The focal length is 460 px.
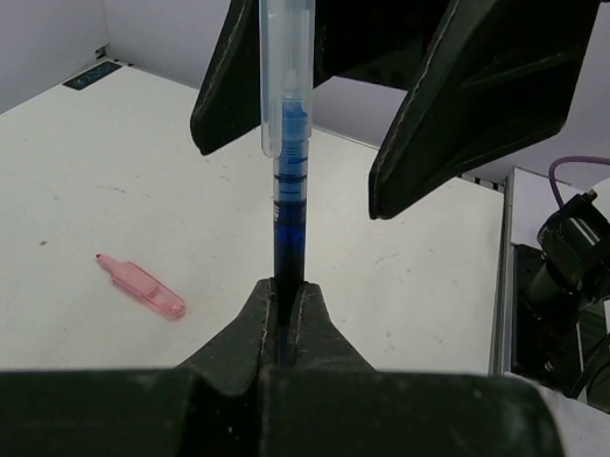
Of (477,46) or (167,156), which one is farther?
(167,156)

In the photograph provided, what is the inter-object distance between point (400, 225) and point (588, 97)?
33.0cm

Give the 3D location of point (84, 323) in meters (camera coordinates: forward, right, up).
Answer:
(0.426, -0.207, -0.089)

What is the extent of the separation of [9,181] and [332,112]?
18.97 inches

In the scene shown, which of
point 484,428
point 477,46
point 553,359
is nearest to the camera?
point 484,428

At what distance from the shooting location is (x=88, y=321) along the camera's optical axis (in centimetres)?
42.9

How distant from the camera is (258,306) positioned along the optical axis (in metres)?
0.119

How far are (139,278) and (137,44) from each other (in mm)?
545

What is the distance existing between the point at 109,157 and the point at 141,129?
78 millimetres

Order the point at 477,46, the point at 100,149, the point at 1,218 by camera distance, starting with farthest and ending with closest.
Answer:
the point at 100,149
the point at 1,218
the point at 477,46

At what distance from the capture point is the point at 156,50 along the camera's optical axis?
822 millimetres

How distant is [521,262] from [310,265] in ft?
0.876

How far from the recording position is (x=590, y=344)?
50.5 centimetres

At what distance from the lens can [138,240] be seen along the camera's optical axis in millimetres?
512

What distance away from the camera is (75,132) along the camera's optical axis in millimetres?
636

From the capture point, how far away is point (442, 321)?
0.497 meters

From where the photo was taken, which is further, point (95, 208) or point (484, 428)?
point (95, 208)

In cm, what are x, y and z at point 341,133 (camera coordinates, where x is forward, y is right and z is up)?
(75.2, 5.9, 15.4)

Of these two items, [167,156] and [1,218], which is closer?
[1,218]

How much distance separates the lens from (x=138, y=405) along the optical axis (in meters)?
0.035

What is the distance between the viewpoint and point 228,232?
542 millimetres

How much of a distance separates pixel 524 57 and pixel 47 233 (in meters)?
0.508

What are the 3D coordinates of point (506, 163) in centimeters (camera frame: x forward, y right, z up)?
(73.8, 32.6, 10.4)
